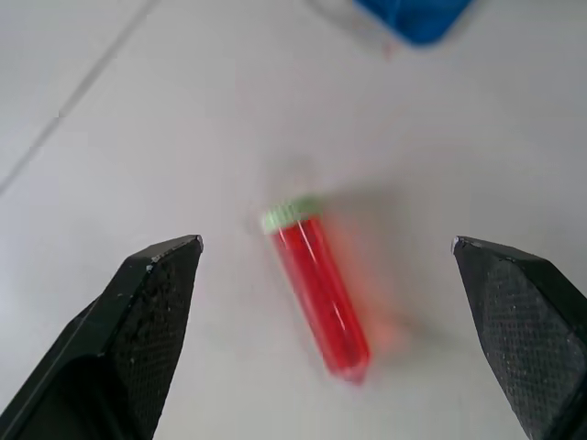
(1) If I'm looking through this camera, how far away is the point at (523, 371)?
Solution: approx. 0.071 m
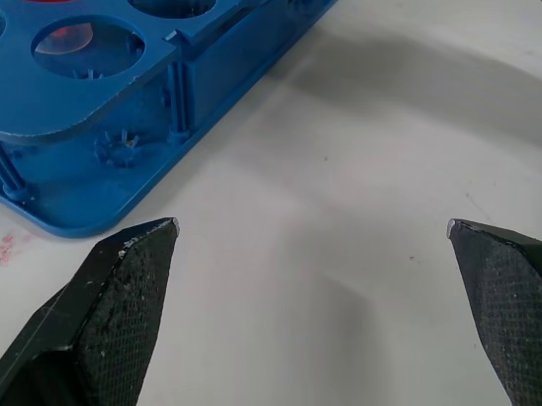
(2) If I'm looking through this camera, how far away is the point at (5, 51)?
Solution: approx. 0.113 m
